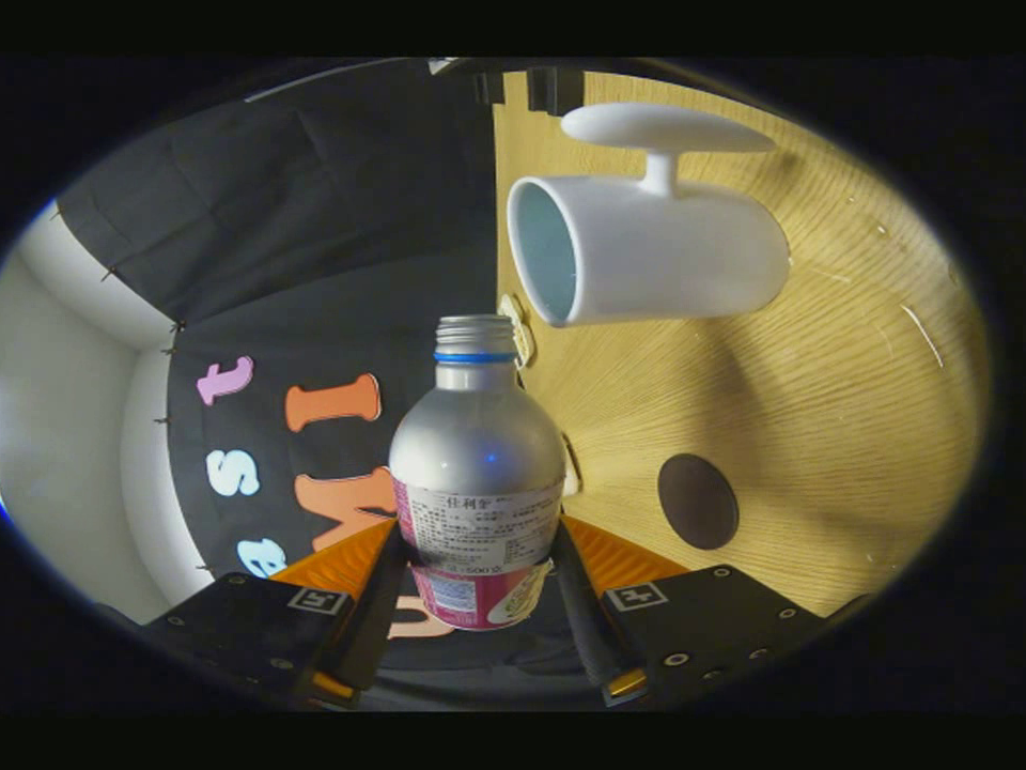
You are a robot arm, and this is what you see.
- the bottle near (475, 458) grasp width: 0.055 m
